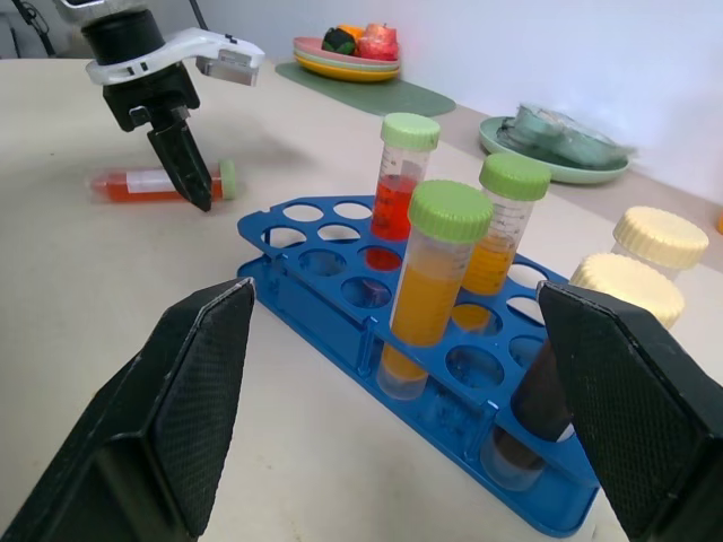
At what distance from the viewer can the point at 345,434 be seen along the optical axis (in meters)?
0.22

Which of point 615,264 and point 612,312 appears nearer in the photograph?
point 612,312

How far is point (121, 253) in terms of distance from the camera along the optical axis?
312mm

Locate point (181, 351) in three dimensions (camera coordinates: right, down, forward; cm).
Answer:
(-2.6, 1.2, 6.5)

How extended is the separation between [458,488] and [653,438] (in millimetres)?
164

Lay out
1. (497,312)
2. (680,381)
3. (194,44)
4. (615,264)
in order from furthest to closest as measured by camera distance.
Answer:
(194,44), (497,312), (615,264), (680,381)

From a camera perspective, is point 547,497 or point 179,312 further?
point 547,497

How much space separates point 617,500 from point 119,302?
10.95 inches

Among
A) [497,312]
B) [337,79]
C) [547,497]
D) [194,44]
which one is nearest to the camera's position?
[547,497]

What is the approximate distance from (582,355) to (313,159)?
1.430 ft

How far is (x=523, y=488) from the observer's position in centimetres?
20.4

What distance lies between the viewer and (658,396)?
0.06 meters

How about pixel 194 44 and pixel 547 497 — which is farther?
pixel 194 44

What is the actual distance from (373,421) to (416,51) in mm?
742

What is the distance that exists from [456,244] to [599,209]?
39.9 centimetres

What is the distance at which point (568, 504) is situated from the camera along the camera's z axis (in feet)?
0.66

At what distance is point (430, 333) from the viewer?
0.21 metres

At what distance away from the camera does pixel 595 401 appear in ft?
0.26

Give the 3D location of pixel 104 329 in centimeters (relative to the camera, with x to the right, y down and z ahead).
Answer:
(-14.7, 3.4, 25.4)

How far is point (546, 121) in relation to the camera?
1.683ft

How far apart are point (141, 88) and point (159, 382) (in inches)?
11.93

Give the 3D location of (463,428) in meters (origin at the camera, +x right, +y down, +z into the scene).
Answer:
(0.054, 0.082, 0.229)

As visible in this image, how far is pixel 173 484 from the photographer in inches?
2.36
